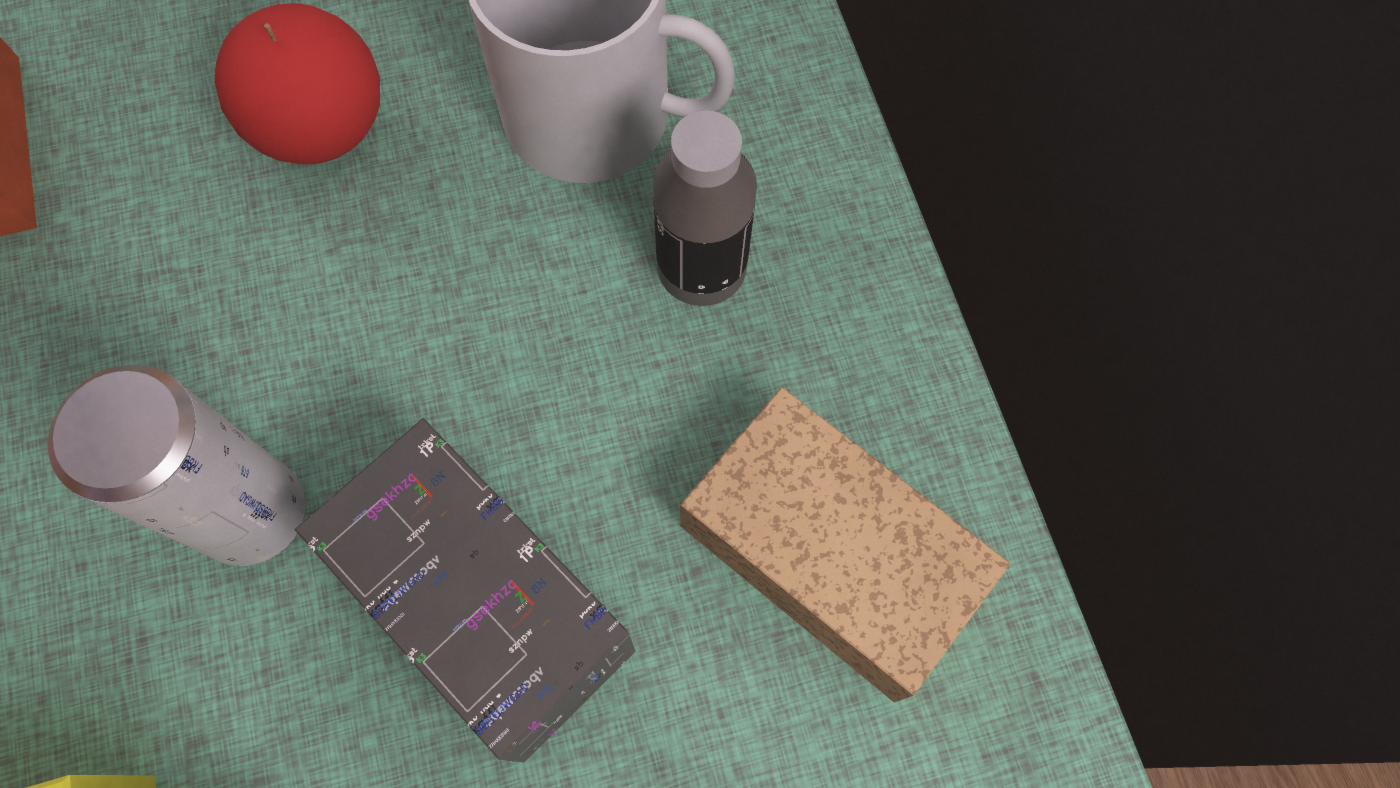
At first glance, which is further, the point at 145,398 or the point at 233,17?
the point at 233,17

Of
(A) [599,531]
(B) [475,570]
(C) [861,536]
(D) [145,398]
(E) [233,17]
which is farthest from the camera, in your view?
(E) [233,17]

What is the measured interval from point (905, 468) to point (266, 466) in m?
0.297

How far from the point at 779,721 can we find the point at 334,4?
0.464m

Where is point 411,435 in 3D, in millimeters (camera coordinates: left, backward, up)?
(122, -460, -18)

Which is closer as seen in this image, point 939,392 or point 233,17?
point 939,392

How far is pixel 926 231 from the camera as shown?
0.580m

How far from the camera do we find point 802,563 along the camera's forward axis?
1.551ft

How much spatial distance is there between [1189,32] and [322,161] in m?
0.498

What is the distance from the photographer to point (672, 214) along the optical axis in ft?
1.593

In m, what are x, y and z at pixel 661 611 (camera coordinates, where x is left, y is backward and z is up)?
(0.018, -0.510, -0.102)

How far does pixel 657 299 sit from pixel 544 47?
164 millimetres

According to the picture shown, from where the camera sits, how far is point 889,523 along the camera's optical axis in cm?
47.9

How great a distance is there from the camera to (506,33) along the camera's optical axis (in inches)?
22.42

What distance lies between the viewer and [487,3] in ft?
1.749

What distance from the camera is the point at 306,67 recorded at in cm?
52.6

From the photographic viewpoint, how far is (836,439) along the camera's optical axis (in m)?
0.492
